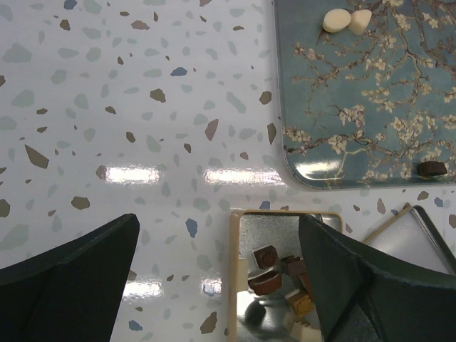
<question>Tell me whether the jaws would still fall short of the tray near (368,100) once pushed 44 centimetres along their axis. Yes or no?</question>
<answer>No.</answer>
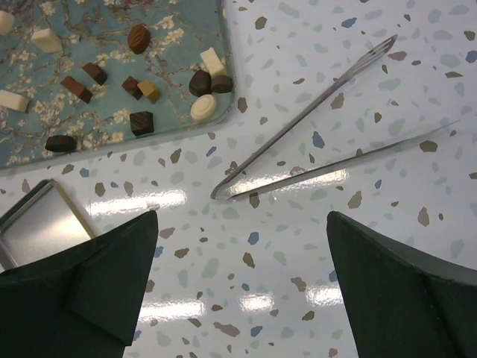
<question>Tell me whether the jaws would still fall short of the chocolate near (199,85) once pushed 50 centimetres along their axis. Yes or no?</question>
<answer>No.</answer>
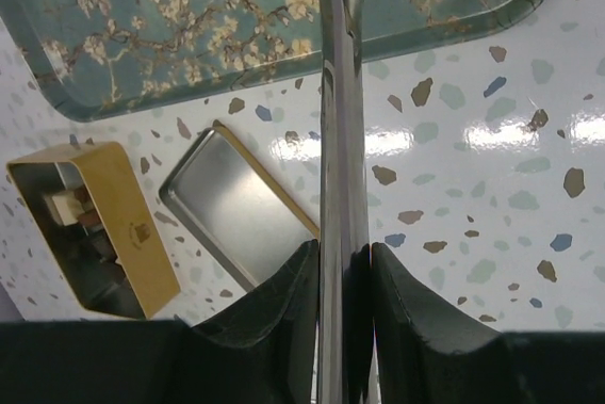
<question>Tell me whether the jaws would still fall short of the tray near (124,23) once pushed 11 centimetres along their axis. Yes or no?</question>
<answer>Yes.</answer>
